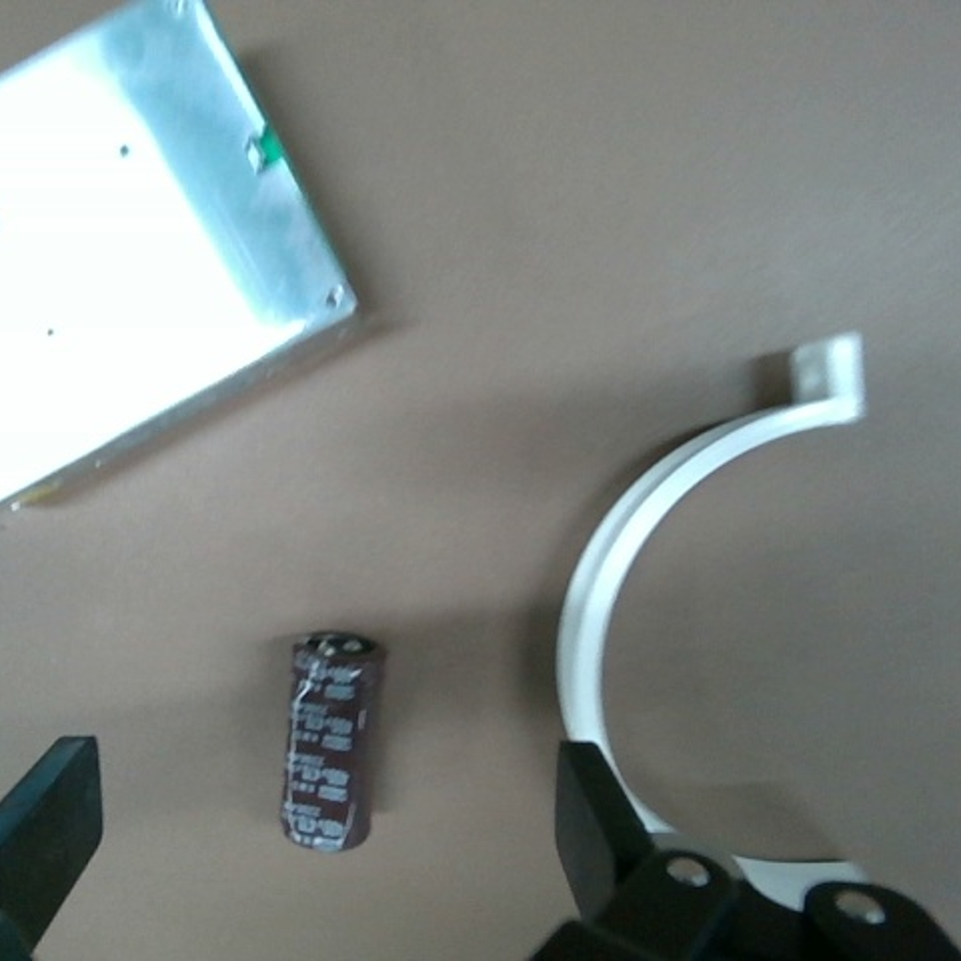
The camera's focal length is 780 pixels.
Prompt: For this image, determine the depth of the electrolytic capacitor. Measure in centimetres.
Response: Estimated at 23.4 centimeters.

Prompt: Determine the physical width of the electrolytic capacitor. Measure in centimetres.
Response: About 2.5 centimeters across.

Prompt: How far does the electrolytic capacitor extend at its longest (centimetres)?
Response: 6.6 centimeters end to end.

